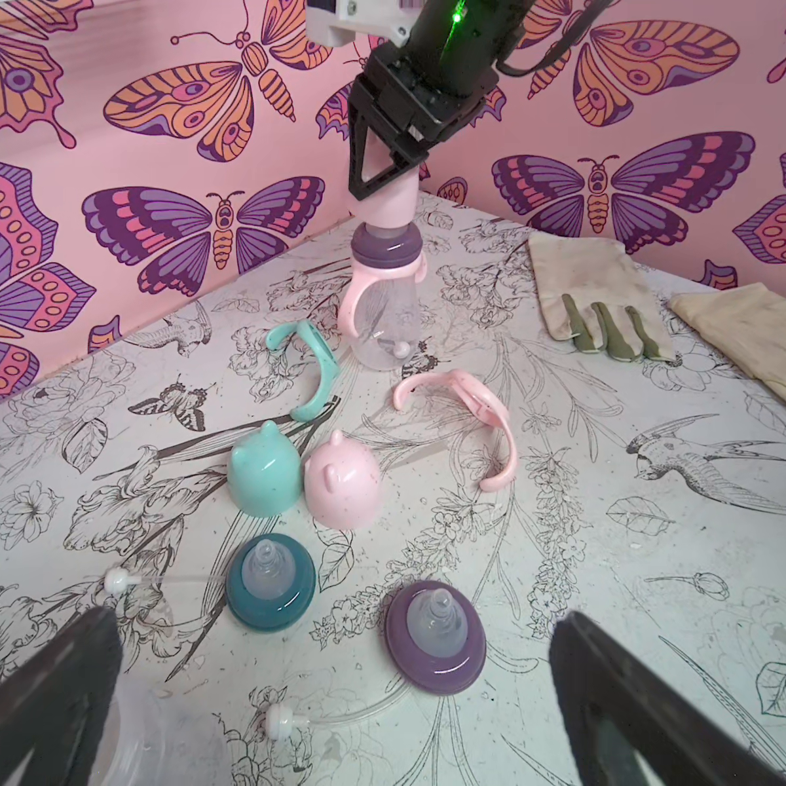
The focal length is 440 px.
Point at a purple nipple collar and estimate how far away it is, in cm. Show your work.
Position in the image: (435, 635)
Endpoints: (393, 659), (477, 616)
Apparent size = √((477 − 393)² + (659 − 616)²) = 94 px
Physical size ≈ 6.2 cm
Depth = focal length × physical size ÷ apparent size = 440 × 6.2 ÷ 94 = 29.0 cm
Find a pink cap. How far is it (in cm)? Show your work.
Position in the image: (341, 486)
Endpoints: (304, 480), (380, 480)
Apparent size = 380 − 304 = 76 px
Physical size ≈ 6.3 cm
Depth = focal length × physical size ÷ apparent size = 440 × 6.3 ÷ 76 = 36.5 cm
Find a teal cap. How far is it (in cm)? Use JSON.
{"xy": [264, 473], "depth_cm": 36.1}
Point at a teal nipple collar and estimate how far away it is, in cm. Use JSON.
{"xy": [269, 578], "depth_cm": 31.6}
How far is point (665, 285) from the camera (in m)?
0.574
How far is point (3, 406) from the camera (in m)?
0.498
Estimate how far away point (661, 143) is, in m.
0.557
